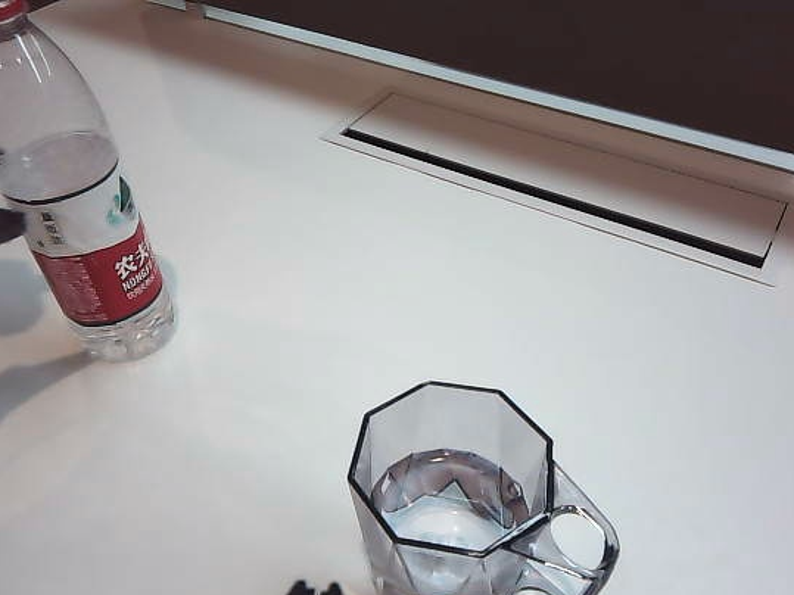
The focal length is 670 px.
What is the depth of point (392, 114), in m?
0.656
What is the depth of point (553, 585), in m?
0.309
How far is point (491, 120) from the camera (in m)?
0.644
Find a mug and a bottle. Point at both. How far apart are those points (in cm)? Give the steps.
Mug: pixel (454, 495), depth ≈ 33.7 cm
Bottle: pixel (65, 193), depth ≈ 34.7 cm
Offset across the image ≈ 25.2 cm
Depth offset = 34.7 - 33.7 = 1.0 cm
Distance = sqrt(offset across the image^2 + depth offset^2) = sqrt(25.2^2 + 1.0^2) = 25.2 cm
